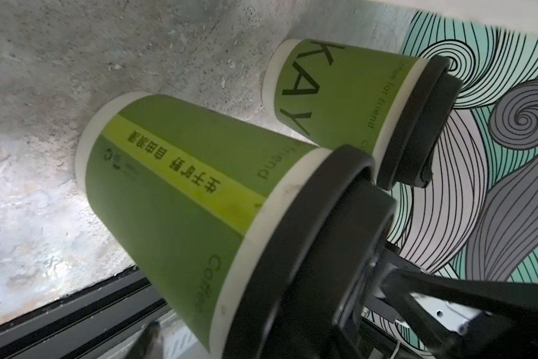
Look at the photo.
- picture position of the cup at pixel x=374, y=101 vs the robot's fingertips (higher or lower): higher
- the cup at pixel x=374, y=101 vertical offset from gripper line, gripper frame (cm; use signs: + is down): -2.0
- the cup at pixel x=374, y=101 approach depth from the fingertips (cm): 13.6
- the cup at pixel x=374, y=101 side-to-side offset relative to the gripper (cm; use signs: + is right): 8.8
